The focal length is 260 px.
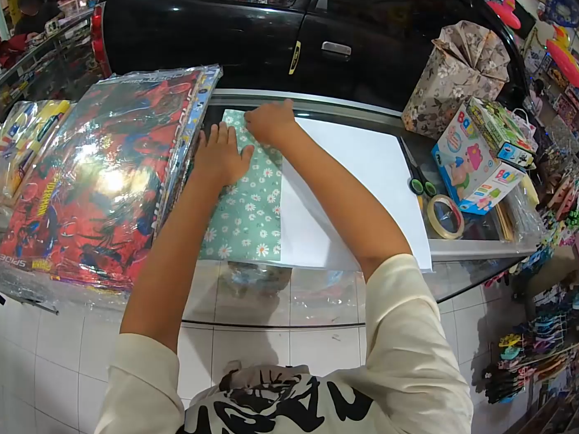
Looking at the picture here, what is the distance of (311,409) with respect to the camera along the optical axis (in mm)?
202

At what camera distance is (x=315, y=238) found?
35.4 cm

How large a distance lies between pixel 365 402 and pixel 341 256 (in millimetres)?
201

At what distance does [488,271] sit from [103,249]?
964 millimetres

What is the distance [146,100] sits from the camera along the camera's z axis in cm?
42.2

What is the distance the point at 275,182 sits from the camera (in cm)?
39.4

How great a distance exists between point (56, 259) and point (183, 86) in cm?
41.3

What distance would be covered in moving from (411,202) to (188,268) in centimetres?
38.8

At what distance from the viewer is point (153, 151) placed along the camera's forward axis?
349 millimetres

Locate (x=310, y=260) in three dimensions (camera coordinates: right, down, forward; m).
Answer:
(0.028, 0.057, 0.334)

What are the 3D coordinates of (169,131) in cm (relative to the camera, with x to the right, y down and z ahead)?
(-19.7, -14.5, 37.4)

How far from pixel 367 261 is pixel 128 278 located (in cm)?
28.3

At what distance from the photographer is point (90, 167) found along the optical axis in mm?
315

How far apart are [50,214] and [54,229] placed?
0.111 feet

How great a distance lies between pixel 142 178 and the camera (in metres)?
0.320

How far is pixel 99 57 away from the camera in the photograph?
0.702 meters

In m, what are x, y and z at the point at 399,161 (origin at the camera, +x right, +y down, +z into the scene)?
(0.228, -0.111, 0.480)

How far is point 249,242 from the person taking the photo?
31.2 cm
